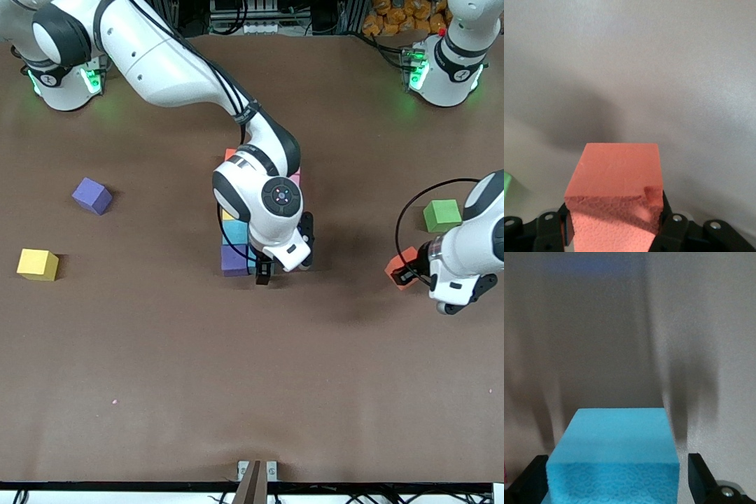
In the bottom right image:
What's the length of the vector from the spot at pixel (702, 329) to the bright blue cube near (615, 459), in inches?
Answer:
Approximately 4 inches.
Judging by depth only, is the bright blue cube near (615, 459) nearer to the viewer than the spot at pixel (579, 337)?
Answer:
Yes.
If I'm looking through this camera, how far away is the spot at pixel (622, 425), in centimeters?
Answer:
Approximately 14 centimeters.
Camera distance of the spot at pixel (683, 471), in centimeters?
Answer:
Approximately 17 centimeters.
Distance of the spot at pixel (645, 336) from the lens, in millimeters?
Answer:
Approximately 149 millimeters.
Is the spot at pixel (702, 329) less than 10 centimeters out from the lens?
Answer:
No.
